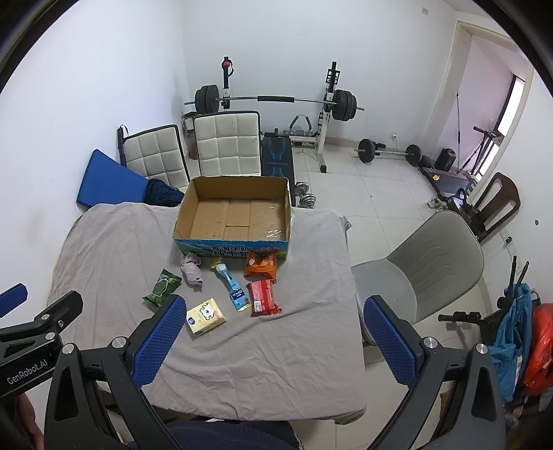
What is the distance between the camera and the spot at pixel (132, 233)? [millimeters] Close to 651 millimeters.
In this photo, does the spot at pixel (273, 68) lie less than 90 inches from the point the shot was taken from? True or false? True.
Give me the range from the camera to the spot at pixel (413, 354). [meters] Its depth is about 0.063 meters.
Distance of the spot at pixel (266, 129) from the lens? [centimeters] It's roughly 217.6 centimeters from the lens.
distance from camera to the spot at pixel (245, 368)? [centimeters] It's roughly 43.2 centimeters from the lens.
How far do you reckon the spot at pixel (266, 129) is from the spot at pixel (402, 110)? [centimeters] Looks like 162.7 centimeters.
